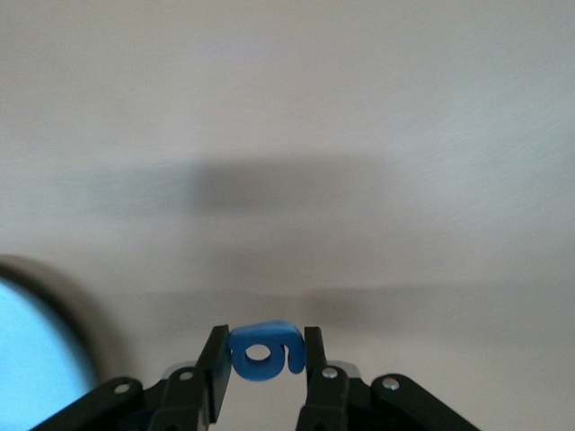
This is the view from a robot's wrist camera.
Pixel (278,83) sits 20 cm from the camera.
From the viewpoint, pixel (47,298) is farther than pixel (327,58) by approximately 5 cm.
Along the camera's viewing axis, pixel (58,44) is 21 cm out.
Taking depth into account, pixel (58,44) and pixel (45,314) are 18 cm apart.
Pixel (554,31) is at a depth of 17 cm.
The distance of pixel (47,298) from pixel (554,31) is about 34 cm.
The range from the camera to pixel (235,178) is 21 cm.
distance from pixel (327,58) to pixel (278,83) is roughly 3 cm
